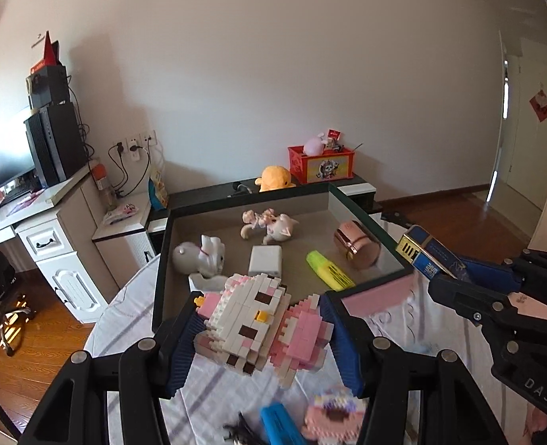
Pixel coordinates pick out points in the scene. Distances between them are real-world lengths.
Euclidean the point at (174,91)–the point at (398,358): 1370 millimetres.
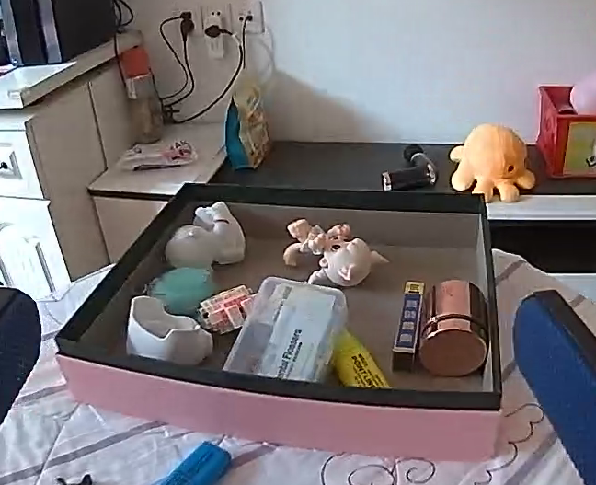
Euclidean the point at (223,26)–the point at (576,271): 1092 millimetres.
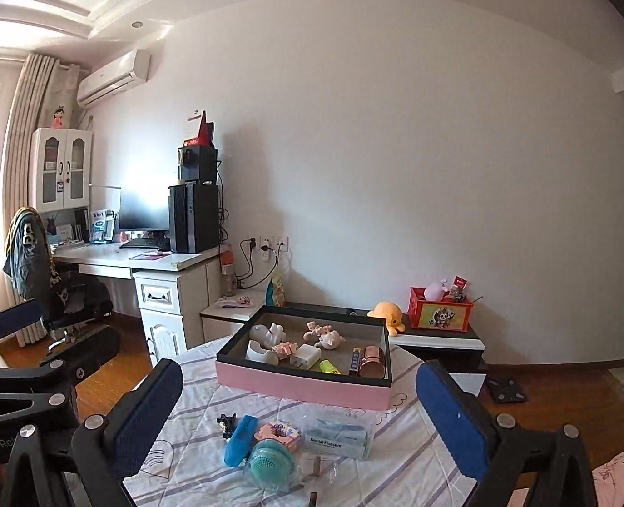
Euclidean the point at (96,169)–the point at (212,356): 2365 millimetres.
